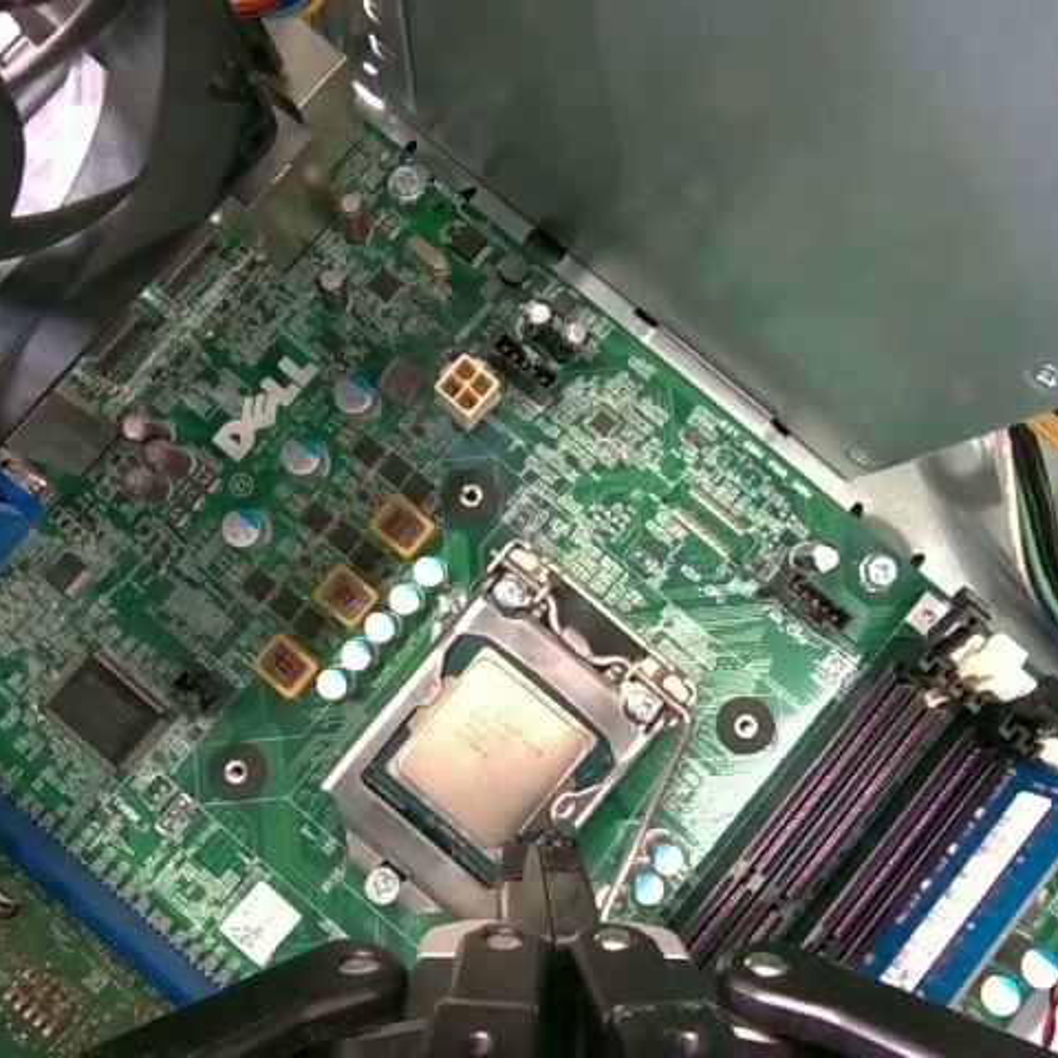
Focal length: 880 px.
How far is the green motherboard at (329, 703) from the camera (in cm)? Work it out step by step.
Physical size ≈ 16.1 cm
Opposite edges: (150, 920), (633, 338)
Size in pixels = √((633 − 150)² + (920 − 338)²) = 756 px
Distance from the camera = focal length × physical size / size in pixels = 880 × 16.1 / 756 = 18.7 cm
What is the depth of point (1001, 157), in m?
0.10
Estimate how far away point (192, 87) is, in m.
0.12
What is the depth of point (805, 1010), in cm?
9.4
